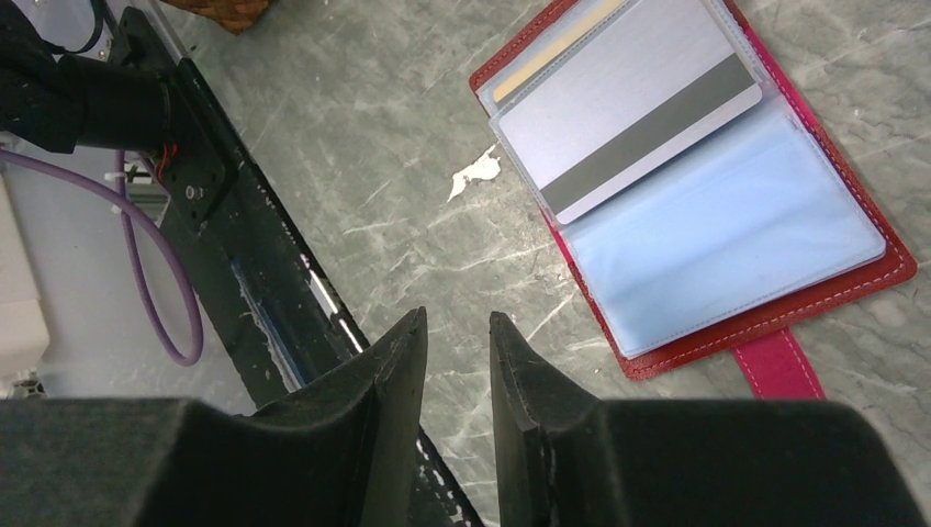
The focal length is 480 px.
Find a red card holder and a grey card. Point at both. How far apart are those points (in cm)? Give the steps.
Red card holder: pixel (764, 321), depth: about 17.2 cm
Grey card: pixel (651, 82), depth: about 17.6 cm
Gap across the image: about 9.6 cm
Depth gap = 17.6 - 17.2 = 0.4 cm
Total distance = sqrt(gap across the image^2 + depth gap^2) = sqrt(9.6^2 + 0.4^2) = 9.6 cm
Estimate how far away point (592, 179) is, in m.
0.193
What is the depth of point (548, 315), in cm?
22.5
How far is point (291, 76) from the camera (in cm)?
30.8
